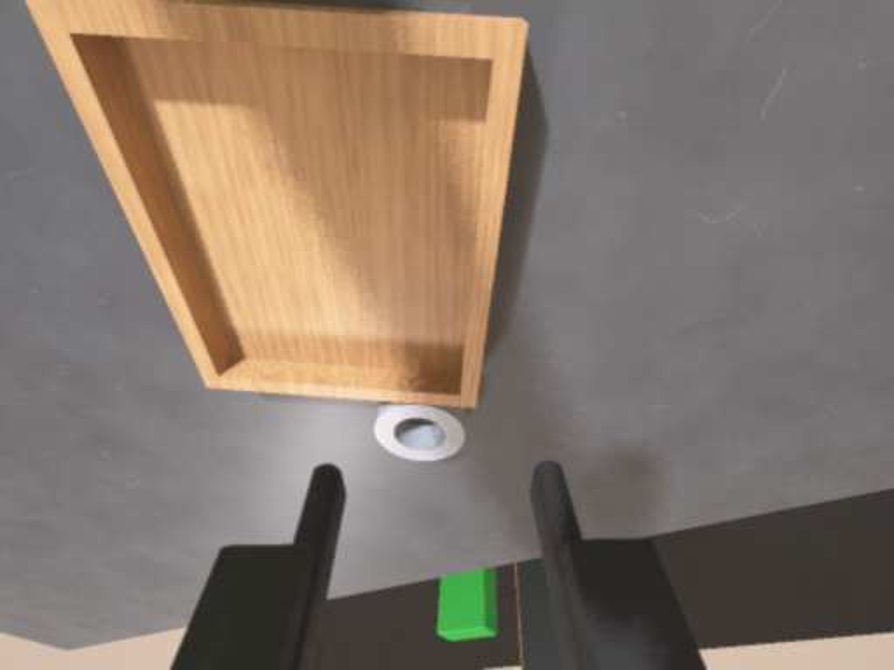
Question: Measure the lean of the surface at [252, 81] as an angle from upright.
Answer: 90°

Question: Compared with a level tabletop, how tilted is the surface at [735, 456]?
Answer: 0°

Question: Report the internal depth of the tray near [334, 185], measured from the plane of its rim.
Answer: 1.6 cm

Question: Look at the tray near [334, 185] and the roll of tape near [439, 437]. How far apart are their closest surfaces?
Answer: 0.8 cm

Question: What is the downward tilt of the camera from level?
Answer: 50°

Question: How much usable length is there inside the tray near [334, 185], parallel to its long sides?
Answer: 15.0 cm

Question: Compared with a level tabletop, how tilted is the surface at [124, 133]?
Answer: 90°

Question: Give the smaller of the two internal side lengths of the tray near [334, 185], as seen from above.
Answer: 12.9 cm

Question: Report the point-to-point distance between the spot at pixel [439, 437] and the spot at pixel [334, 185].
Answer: 16.4 cm

